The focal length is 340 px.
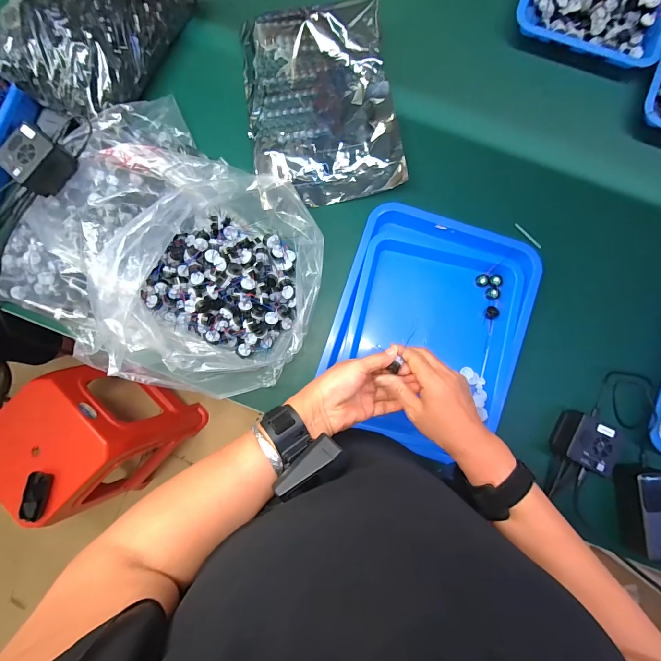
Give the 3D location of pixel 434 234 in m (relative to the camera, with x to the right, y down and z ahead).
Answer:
(0.178, -0.165, 0.584)

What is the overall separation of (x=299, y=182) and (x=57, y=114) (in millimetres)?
436

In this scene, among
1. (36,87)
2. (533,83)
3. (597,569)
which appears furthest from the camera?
(533,83)

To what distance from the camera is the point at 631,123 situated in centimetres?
61.4

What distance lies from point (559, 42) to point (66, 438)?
1.362 m

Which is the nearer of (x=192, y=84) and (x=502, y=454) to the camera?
(x=502, y=454)

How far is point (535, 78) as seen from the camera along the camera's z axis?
2.099 ft

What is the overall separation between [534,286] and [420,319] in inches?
7.40

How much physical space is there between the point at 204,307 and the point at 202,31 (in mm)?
575

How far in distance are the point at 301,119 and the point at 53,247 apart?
17.57 inches

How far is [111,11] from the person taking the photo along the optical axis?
1.739ft

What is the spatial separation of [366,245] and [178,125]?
421 millimetres

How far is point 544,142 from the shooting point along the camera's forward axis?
0.672 metres

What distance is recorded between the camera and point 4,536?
4.657 ft

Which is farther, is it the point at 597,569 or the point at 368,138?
the point at 368,138

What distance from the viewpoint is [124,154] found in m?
0.501

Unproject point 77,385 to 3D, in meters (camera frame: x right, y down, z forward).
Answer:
(-0.684, 0.149, 0.899)

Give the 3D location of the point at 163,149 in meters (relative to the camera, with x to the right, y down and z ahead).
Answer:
(-0.265, -0.288, 0.528)

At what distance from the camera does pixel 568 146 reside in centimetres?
66.2

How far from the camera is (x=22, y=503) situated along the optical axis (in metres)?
0.826

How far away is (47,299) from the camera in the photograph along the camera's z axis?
536 mm

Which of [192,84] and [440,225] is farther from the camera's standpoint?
[192,84]

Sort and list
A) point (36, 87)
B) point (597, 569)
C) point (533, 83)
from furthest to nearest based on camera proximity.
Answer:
1. point (533, 83)
2. point (36, 87)
3. point (597, 569)
